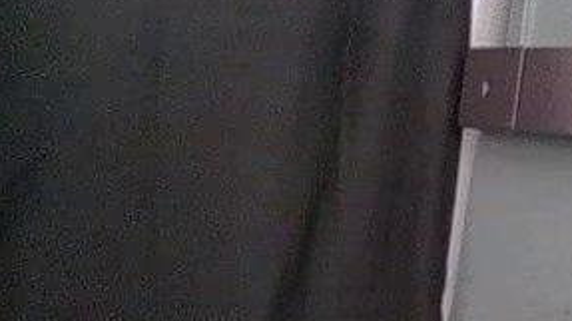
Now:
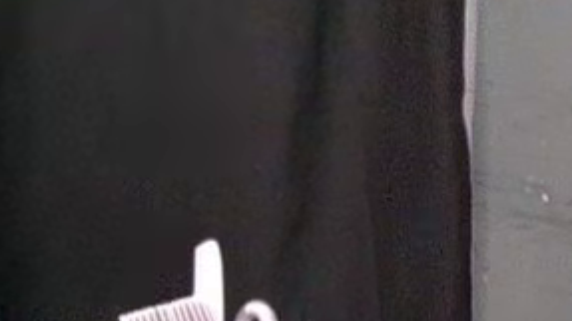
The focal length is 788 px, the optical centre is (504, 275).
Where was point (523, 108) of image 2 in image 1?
[499, 312]
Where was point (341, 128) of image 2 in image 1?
[320, 313]
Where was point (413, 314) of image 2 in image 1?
out of view
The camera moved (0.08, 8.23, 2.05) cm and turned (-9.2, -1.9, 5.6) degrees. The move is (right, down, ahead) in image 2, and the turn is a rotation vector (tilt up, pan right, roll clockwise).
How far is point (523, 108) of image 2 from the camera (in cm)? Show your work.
Match in image 1: (499, 312)
Lens distortion: small
Without the rotation = (499, 312) rotated by (9.2, 1.9, -5.6) degrees = (523, 184)
Shift in y = 184 - 108 = 76 px
Pixels from centre = 184 - 275 = -91 px
Depth = (focal length * move down - pixels from centre * move ahead) / shift = (788 * 8.23 - (-91) * 2.05) / 76 = (6485.24 - (-186.55)) / 76 = 6671.79 / 76 = 87.8 cm
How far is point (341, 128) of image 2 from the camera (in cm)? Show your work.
Match in image 1: (320, 313)
Lens distortion: small
Without the rotation = (320, 313) rotated by (9.2, 1.9, -5.6) degrees = (345, 203)
Shift in y = 203 - 128 = 75 px
Pixels from centre = 203 - 275 = -72 px
Depth = (focal length * move down - pixels from centre * move ahead) / shift = (788 * 8.23 - (-72) * 2.05) / 75 = (6485.24 - (-147.6)) / 75 = 6632.84 / 75 = 88.4 cm
